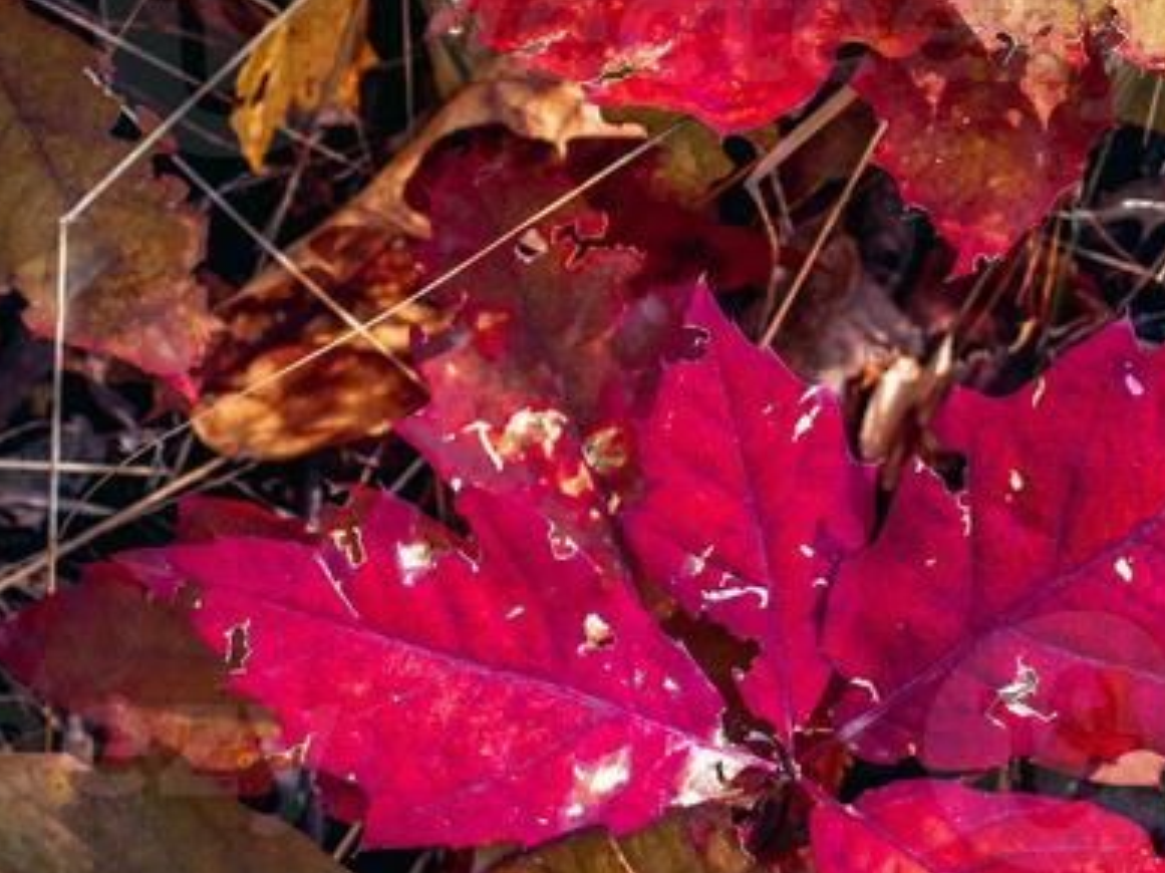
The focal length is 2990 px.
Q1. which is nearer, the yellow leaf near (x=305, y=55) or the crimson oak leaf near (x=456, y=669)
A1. crimson oak leaf

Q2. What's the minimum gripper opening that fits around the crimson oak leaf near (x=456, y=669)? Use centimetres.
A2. 5.7

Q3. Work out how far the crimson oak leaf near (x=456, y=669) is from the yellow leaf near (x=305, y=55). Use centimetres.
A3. 14.2

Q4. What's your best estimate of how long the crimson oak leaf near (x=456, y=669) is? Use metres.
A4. 0.100

